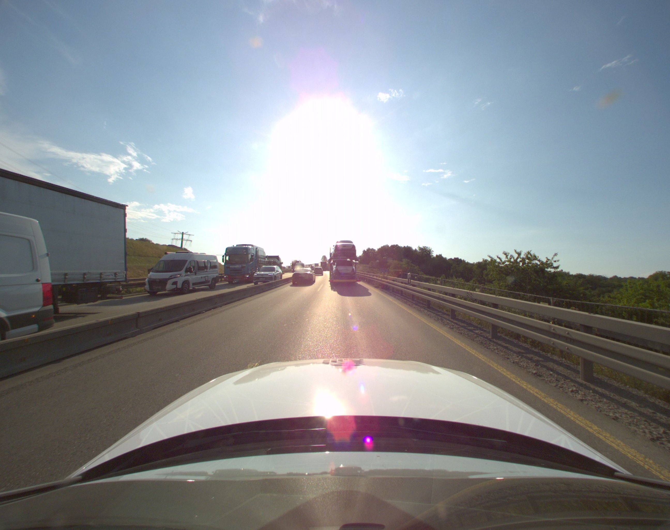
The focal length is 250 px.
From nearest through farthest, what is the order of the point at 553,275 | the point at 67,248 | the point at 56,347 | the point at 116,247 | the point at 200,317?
the point at 56,347, the point at 67,248, the point at 200,317, the point at 116,247, the point at 553,275

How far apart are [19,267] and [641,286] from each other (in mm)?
32496

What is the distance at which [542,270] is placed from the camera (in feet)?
53.9

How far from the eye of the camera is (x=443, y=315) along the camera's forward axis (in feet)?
25.3

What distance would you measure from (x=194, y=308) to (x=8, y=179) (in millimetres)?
5300

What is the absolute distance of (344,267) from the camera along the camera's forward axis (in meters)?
19.9

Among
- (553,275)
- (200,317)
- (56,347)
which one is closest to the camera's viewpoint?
(56,347)

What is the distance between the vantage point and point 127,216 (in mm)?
9849

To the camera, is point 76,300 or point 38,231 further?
point 76,300

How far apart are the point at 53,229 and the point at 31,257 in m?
0.72

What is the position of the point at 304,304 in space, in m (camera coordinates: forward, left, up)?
(10.21, 1.45, -1.65)

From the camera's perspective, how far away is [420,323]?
6.65 m

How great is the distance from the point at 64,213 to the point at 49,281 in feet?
13.8

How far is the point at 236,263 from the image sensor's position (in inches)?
935

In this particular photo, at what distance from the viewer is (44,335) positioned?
13.2 feet

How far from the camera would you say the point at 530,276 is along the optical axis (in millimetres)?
18538

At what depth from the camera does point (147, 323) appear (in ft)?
20.1

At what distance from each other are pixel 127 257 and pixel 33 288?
600cm

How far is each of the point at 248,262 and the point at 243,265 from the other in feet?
1.46

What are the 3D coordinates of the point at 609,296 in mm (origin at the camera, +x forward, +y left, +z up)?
(20544, -22095, -2688)

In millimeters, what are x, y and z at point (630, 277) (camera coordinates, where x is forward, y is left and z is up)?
(19379, -22442, -1040)

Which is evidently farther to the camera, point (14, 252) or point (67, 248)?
point (67, 248)
